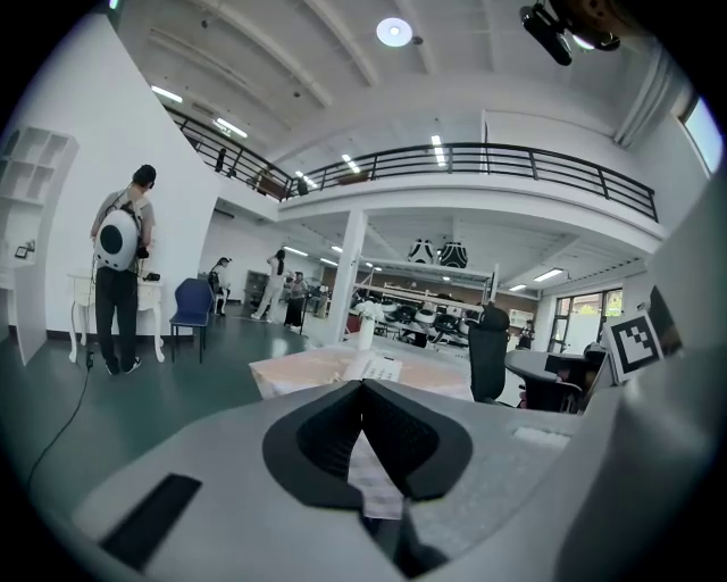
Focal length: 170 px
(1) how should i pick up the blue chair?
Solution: hold it firmly by the backrest and the seat, and lift it clear of the floor before moving it.
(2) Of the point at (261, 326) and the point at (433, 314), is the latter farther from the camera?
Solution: no
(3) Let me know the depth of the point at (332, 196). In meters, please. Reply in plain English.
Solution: The depth is 2.90 metres.
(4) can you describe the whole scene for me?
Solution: it's a large, bright indoor space with white walls, a green floor and an upper level with a black railing. on the left, someone with a white and black backpack stands at a white table near a blue chair, and more people are further back. black gripper jaws are in the foreground, with a covered table just beyond them.
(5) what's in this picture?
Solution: a fisheye view from a gripper with black jaws, looking across a big two-level workspace with people, tables and chairs.
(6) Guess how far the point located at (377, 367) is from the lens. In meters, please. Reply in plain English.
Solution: The point located at (377, 367) sits about 0.58 metres away.
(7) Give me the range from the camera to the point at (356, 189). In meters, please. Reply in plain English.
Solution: 2.62 metres, roughly.
